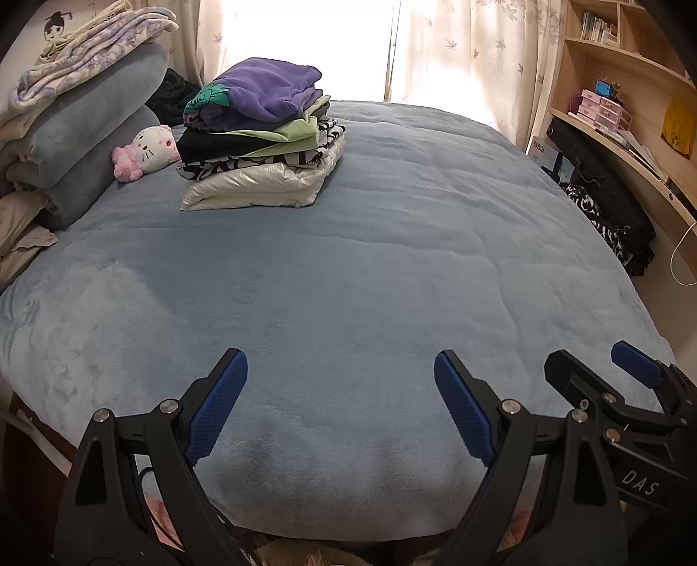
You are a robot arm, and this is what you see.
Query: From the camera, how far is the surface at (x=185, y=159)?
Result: Around 0.451 m
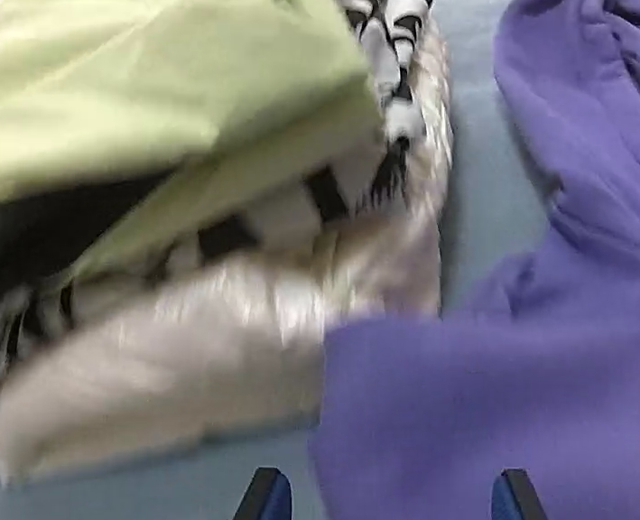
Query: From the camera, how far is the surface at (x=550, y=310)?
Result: Around 0.242 m
